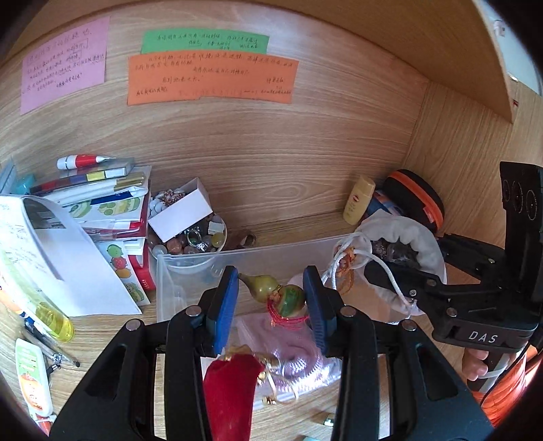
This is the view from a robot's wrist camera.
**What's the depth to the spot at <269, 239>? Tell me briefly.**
The camera is separated from the spot at <269, 239> by 34.7 cm.

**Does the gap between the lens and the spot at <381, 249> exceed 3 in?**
yes

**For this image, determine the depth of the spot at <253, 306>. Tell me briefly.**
From where the picture was taken, the spot at <253, 306> is about 24.9 cm away.

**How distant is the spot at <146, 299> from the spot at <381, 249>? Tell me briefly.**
The estimated distance from the spot at <146, 299> to the spot at <381, 249> is 26.0 cm.

